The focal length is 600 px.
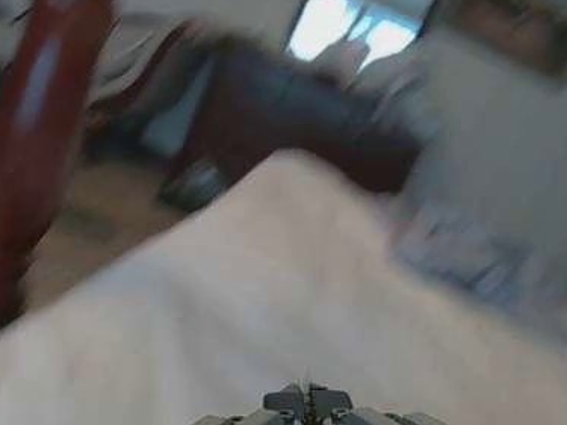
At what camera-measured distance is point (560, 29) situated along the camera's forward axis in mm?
3350

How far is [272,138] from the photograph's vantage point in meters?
3.125

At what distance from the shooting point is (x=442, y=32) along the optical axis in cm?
341.4

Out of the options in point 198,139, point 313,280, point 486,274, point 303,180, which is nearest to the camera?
point 313,280

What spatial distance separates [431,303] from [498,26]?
286.5 centimetres

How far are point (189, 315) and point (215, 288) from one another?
0.274ft

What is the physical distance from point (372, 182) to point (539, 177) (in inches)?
42.98

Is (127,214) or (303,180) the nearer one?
(303,180)

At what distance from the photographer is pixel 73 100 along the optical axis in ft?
2.051

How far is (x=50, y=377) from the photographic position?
1.143ft

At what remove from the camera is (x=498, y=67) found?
134.60 inches

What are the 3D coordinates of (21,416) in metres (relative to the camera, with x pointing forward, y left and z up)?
(0.306, 0.140, -0.109)

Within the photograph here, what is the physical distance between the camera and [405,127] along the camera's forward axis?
302.6 cm

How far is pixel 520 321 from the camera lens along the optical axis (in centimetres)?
109.5

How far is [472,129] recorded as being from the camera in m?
3.492

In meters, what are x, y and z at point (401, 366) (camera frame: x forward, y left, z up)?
(0.630, -0.126, -0.165)

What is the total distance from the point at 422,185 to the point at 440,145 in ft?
0.810

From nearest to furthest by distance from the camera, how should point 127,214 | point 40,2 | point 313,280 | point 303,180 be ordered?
1. point 40,2
2. point 313,280
3. point 303,180
4. point 127,214

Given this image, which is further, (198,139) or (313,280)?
(198,139)

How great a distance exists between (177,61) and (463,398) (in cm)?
267.2

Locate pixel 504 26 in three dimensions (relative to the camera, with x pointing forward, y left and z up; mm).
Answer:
(3377, -1207, 1012)

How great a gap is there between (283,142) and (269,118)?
0.461 feet

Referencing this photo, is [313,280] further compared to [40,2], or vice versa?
[313,280]
